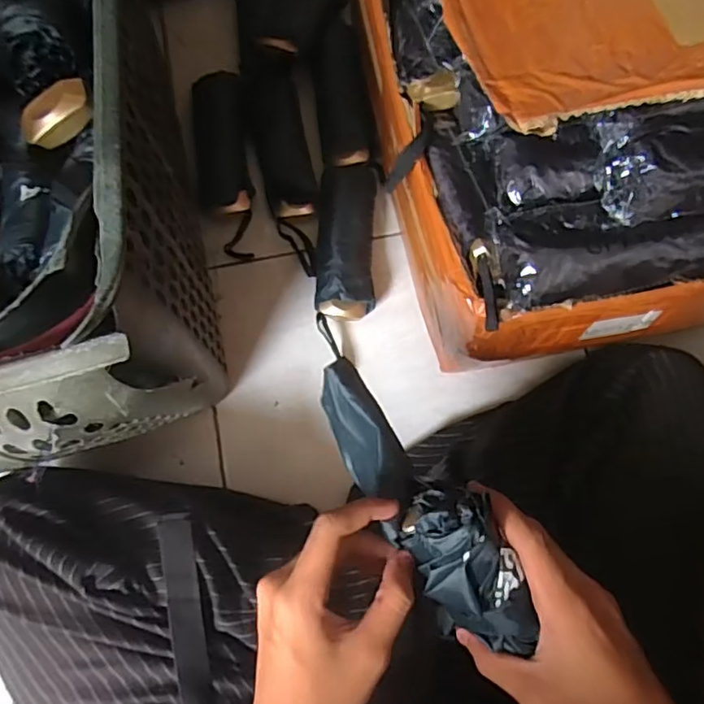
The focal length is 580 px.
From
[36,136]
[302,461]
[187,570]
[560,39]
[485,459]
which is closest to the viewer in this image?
[560,39]

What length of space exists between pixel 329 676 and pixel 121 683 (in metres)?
0.232

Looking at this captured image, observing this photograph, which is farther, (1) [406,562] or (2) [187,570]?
(2) [187,570]

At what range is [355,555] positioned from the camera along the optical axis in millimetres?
334

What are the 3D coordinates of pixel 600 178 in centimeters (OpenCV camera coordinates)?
(17.8, -12.5, 42.0)

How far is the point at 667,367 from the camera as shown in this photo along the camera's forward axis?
49.5 centimetres

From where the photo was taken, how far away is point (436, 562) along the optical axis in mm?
304

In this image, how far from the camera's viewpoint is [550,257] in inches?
15.96

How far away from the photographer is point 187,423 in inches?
23.72

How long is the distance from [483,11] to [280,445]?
42.9 cm

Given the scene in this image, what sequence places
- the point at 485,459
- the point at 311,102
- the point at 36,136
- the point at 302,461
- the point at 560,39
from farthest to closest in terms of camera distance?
the point at 311,102 → the point at 302,461 → the point at 485,459 → the point at 36,136 → the point at 560,39

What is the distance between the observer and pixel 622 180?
403 mm

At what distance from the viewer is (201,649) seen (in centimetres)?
44.4

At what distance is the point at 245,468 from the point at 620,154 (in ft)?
1.446

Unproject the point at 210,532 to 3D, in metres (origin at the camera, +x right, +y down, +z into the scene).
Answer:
(-0.113, 0.143, 0.464)

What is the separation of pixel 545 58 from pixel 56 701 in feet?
1.775

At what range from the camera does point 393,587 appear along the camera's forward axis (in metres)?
0.307

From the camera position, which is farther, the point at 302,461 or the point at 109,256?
the point at 302,461

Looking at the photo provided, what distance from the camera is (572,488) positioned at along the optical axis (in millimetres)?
452

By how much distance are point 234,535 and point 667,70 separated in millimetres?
427

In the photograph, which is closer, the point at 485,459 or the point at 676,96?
the point at 676,96

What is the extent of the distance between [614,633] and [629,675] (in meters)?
0.019

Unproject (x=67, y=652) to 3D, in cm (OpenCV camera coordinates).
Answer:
(-21.3, 22.5, 43.8)
